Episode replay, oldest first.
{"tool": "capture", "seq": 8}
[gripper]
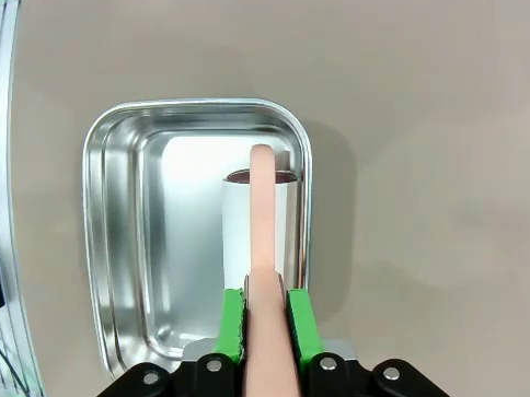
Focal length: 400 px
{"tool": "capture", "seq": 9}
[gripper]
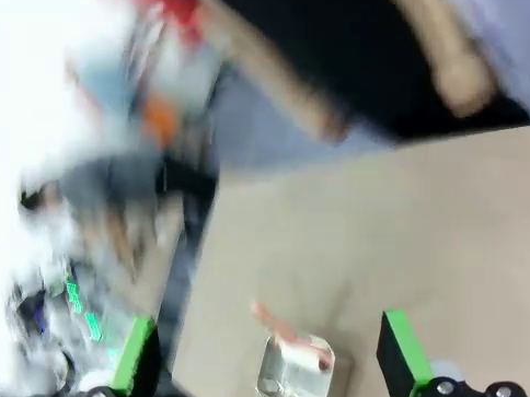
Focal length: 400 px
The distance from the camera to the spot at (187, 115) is 436.0 cm.
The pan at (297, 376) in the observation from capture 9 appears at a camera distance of 66.8 cm.
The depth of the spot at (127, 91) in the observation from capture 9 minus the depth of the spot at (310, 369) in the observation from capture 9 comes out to 276.4 cm.
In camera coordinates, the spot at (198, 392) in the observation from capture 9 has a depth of 90.3 cm.
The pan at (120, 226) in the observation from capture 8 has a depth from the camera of 24.8 cm.
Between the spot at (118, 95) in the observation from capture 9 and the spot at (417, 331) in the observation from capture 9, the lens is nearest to the spot at (417, 331) in the observation from capture 9.
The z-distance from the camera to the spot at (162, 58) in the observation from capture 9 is 413.7 cm.
